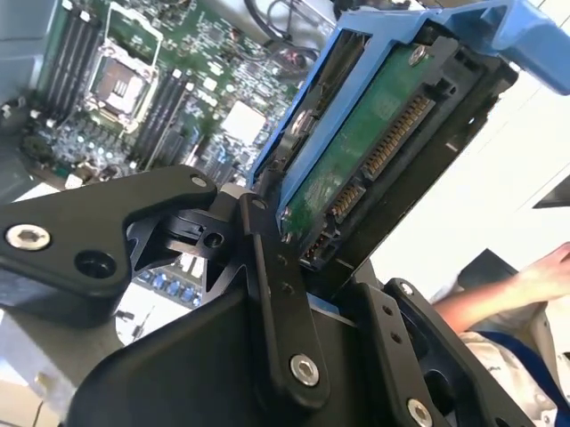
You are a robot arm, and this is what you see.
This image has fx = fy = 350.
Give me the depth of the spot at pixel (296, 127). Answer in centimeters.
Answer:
Approx. 16.0 centimeters
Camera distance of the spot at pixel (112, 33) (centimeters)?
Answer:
Approx. 43.3 centimeters
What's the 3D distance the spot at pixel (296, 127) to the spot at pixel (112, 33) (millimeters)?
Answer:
Approx. 394 millimeters
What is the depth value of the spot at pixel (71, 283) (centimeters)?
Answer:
Approx. 6.2 centimeters
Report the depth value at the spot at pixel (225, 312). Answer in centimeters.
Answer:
Approx. 7.9 centimeters
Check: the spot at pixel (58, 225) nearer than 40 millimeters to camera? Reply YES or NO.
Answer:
NO
